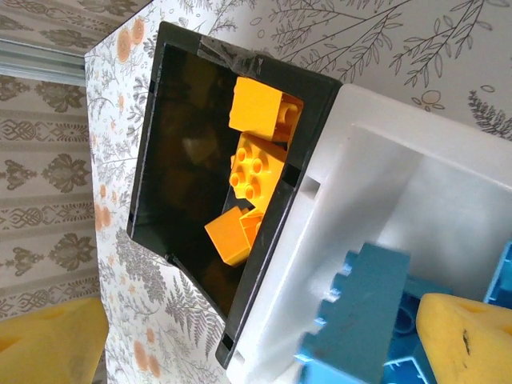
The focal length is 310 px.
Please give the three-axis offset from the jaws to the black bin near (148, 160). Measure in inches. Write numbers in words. Left by three inches, then up by zero inches, then forward by five inches.
